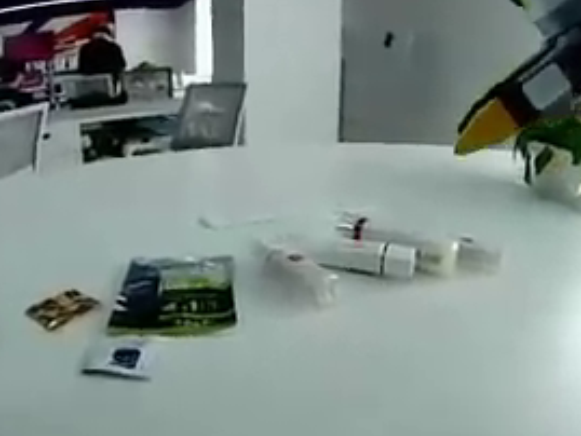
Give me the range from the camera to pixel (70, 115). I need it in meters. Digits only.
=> 2.546
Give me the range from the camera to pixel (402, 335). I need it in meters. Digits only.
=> 0.392
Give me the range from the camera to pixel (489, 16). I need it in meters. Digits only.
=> 2.665
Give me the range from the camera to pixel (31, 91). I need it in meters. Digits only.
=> 3.679
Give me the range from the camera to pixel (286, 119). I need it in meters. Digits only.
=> 3.146
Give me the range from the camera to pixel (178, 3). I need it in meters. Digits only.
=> 5.410
